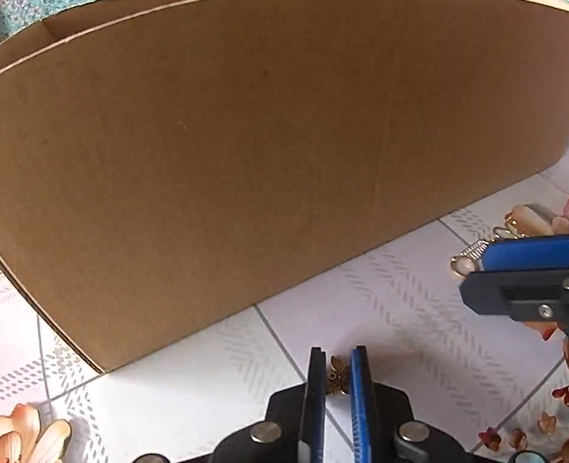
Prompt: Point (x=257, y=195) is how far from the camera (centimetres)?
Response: around 10.9 centimetres

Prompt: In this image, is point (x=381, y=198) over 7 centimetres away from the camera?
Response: yes

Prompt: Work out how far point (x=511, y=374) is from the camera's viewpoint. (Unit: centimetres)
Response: around 11.2 centimetres

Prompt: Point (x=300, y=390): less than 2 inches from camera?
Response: no

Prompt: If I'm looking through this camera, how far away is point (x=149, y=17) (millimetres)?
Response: around 63 millimetres

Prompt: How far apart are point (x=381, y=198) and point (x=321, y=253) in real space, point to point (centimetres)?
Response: around 3.2 centimetres

